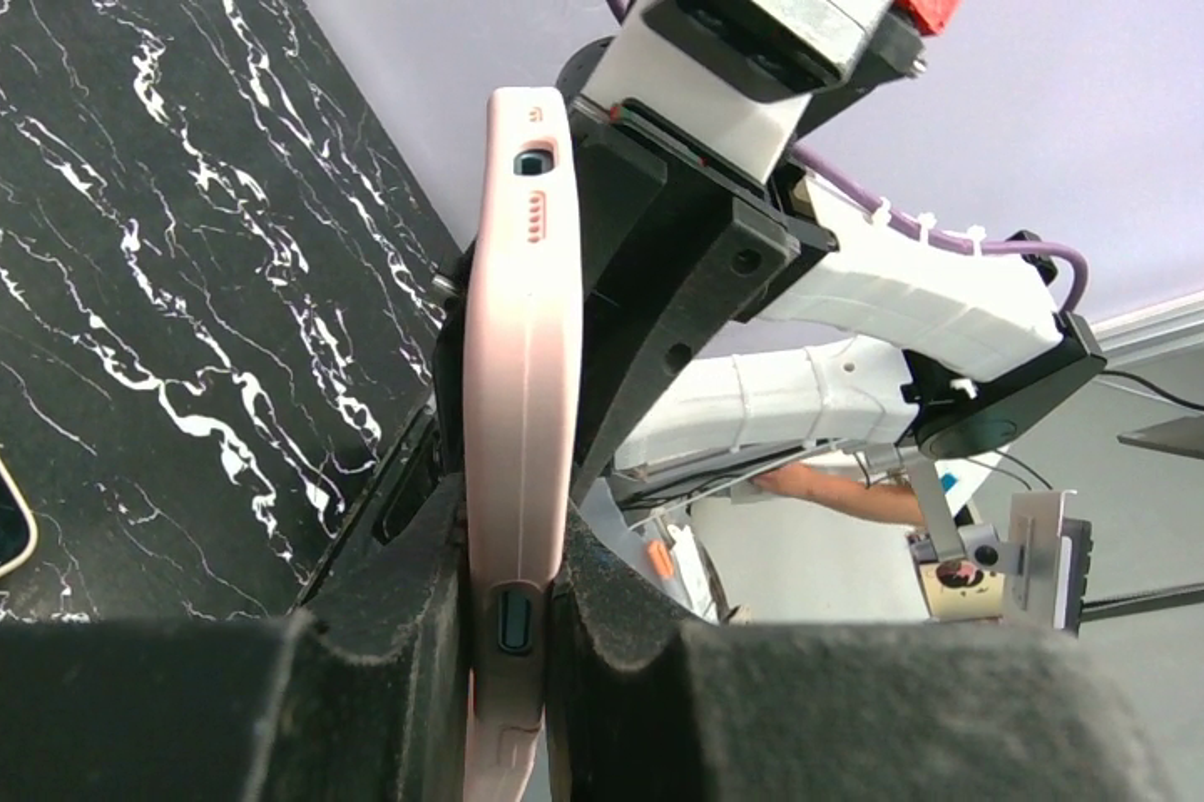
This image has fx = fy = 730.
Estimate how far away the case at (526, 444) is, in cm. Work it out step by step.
Real size ≈ 1.4 cm
Endpoints: (462, 442), (572, 447)
Apparent size = √((572 - 462)² + (447 - 442)²) = 110 px
Depth = focal length · real size / apparent size = 730 · 1.4 / 110 = 9.3 cm
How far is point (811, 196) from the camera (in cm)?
33.1
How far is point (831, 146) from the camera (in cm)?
62.8
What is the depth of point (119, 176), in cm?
38.8
